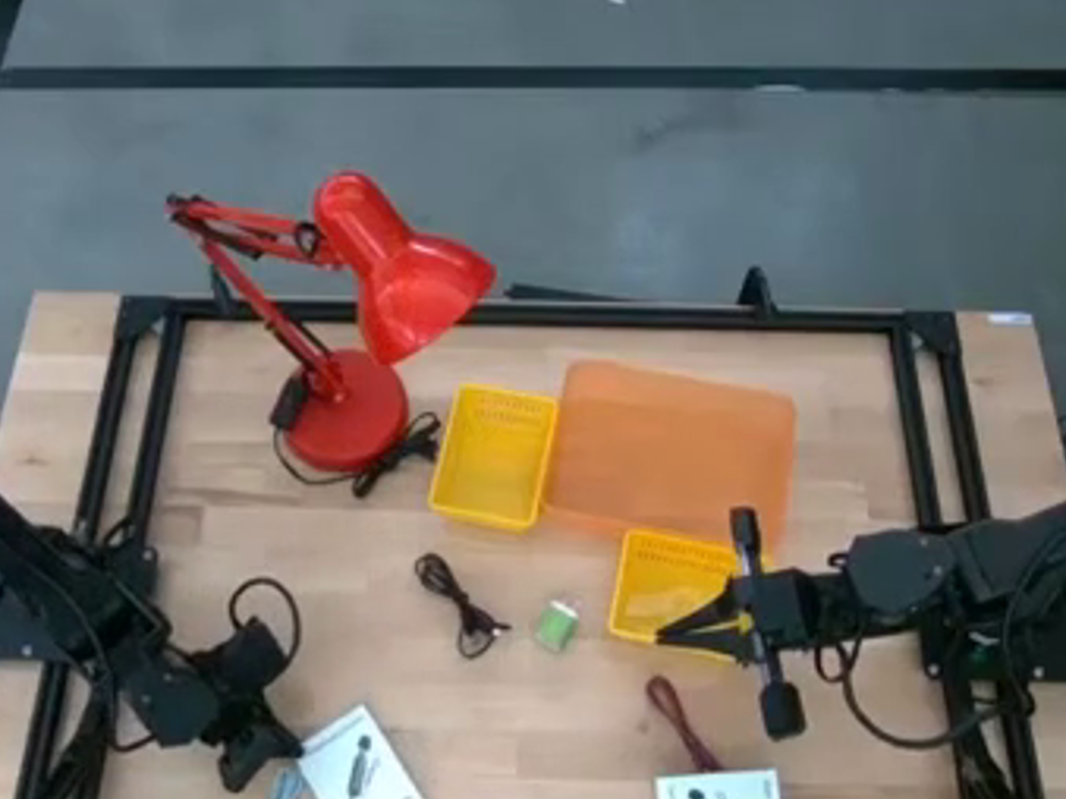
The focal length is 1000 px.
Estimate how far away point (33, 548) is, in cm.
79.2
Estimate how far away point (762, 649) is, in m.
0.81
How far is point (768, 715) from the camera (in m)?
0.77
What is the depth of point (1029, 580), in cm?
75.8
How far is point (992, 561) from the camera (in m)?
0.77
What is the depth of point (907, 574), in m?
0.71
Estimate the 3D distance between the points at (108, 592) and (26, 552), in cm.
7.8
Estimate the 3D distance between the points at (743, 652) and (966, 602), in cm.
17.4
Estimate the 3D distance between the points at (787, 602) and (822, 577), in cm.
6.8
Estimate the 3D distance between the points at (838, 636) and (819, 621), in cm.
3.0
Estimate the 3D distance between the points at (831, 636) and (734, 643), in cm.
7.7
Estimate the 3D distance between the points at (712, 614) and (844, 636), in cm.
10.4
